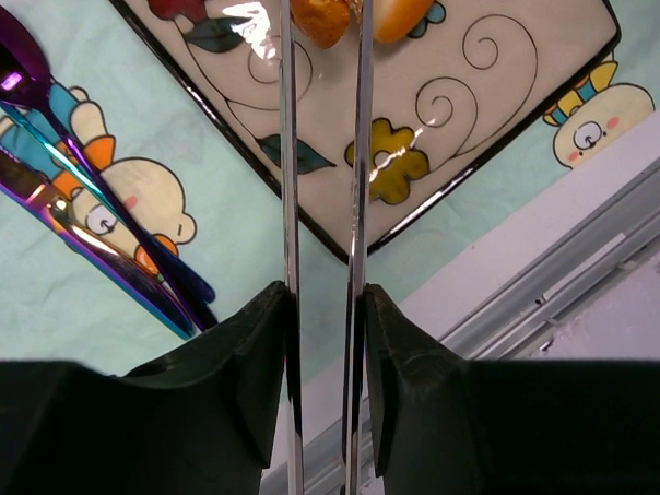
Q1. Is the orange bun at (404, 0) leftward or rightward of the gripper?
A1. right

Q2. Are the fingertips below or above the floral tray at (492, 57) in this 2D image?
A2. below

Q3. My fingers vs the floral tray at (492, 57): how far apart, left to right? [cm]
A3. 9.1 cm to the right

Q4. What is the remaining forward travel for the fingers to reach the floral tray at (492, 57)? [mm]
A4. 158 mm

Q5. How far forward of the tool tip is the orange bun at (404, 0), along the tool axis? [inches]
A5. 5.1 in

